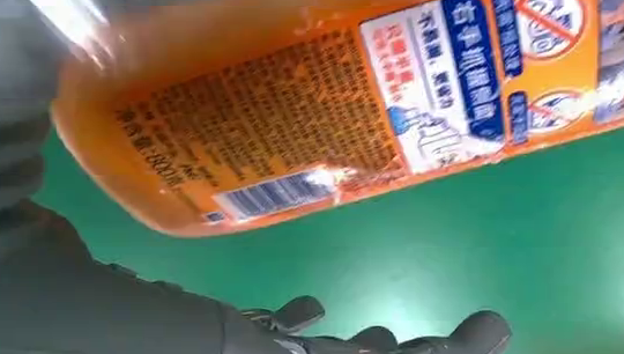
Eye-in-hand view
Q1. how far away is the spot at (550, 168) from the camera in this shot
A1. 20.0 centimetres from the camera.

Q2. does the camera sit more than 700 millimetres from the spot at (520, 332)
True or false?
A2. False.

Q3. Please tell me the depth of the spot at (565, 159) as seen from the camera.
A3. That's 19.6 centimetres.

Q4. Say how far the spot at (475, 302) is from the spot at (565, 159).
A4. Approximately 11.8 centimetres.

